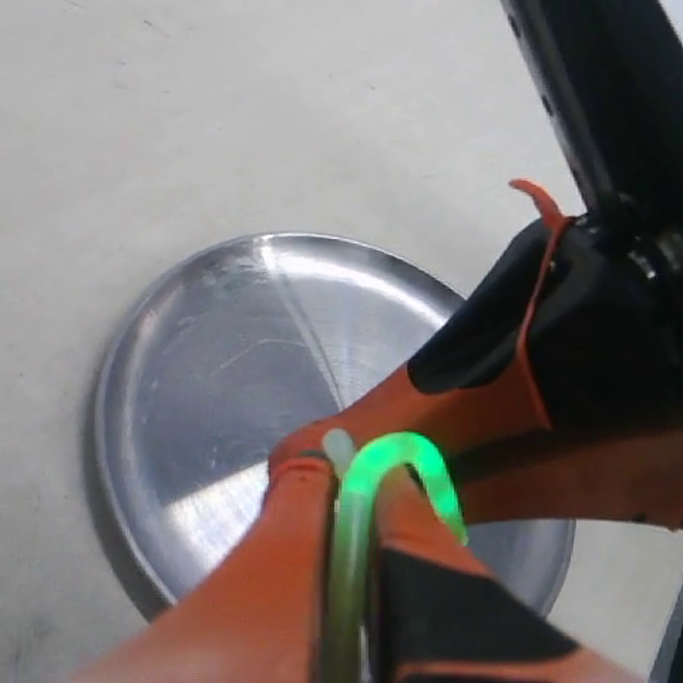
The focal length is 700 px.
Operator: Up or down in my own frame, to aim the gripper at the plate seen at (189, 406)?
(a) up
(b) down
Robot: (b) down
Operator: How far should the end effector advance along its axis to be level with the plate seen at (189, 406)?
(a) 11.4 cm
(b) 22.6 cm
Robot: (b) 22.6 cm
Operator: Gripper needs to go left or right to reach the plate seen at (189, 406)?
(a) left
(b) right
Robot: (a) left
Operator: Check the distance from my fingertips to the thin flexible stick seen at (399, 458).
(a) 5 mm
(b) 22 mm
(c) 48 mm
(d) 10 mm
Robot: (b) 22 mm
